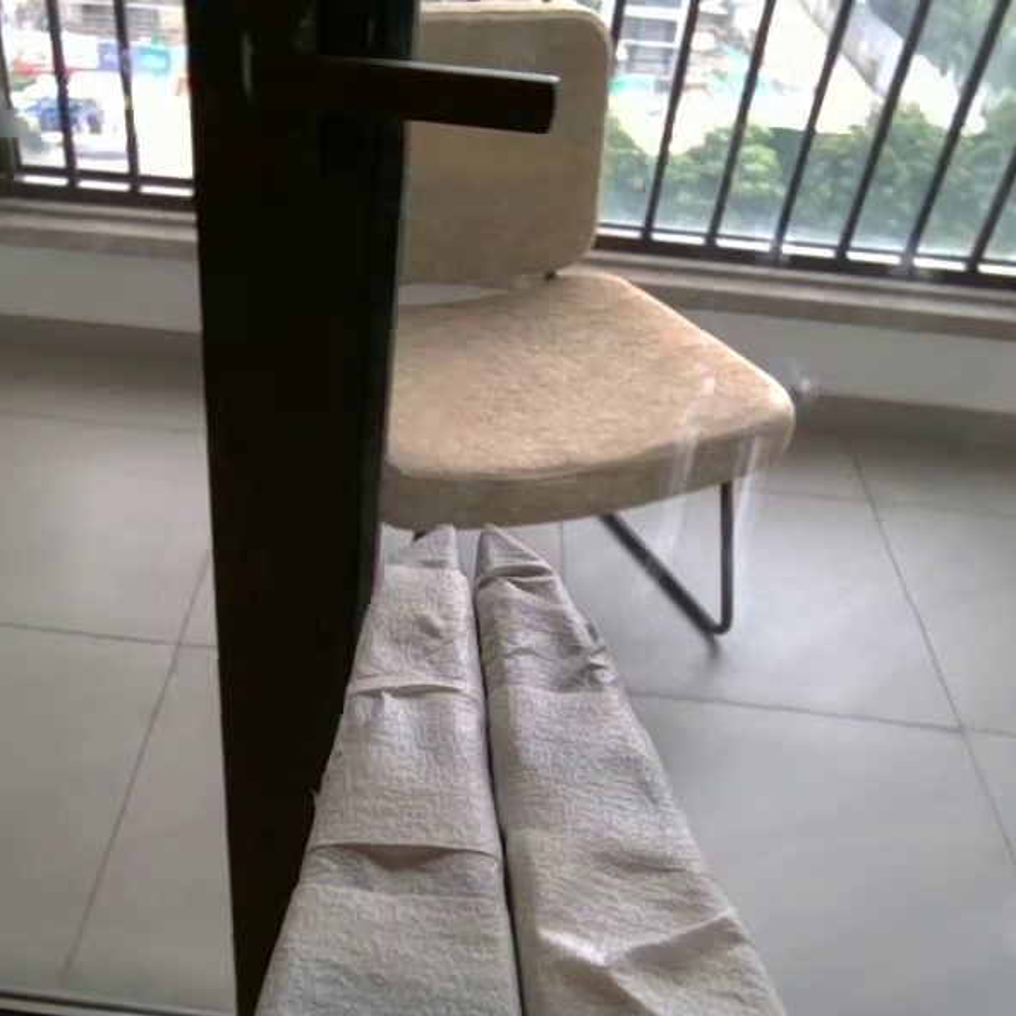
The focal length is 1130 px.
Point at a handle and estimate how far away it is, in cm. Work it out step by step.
Pixel: (412, 90)
Edge pixels: (254, 78), (557, 104)
Size in the image = sqrt((557 - 254)**2 + (104 - 78)**2) = 304 px
Physical size ~ 11.6 cm
Depth = focal length * physical size / size in the image = 1130 * 11.6 / 304 = 43.1 cm
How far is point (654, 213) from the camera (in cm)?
213.0
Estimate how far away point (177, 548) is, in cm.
186.8
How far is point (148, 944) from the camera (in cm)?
135.0
